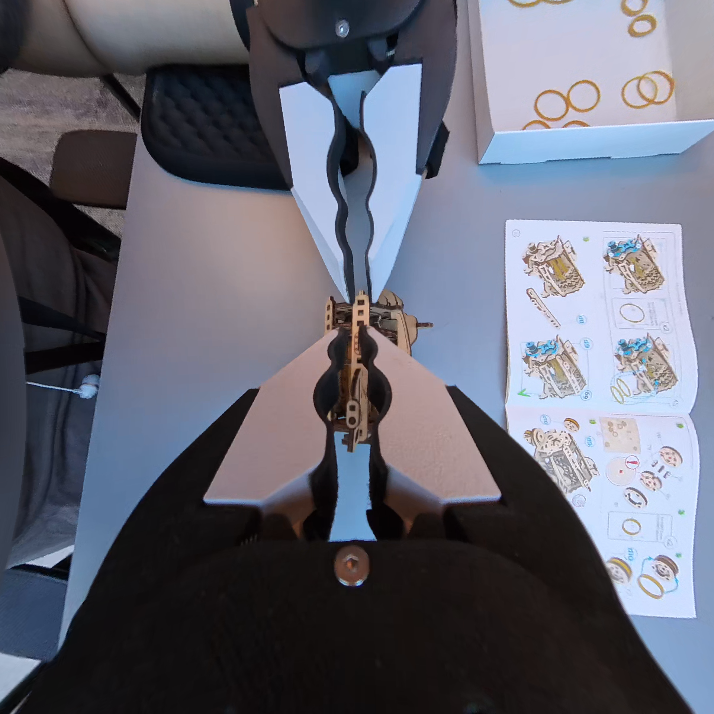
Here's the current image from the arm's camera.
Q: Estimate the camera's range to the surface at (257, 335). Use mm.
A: 249 mm
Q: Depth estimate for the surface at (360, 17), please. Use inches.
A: 4.7 in
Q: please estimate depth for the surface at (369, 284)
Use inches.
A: 6.3 in
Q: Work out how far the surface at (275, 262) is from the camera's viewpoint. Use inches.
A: 9.9 in
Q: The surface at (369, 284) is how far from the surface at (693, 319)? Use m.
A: 0.274 m
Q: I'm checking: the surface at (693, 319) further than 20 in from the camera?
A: No
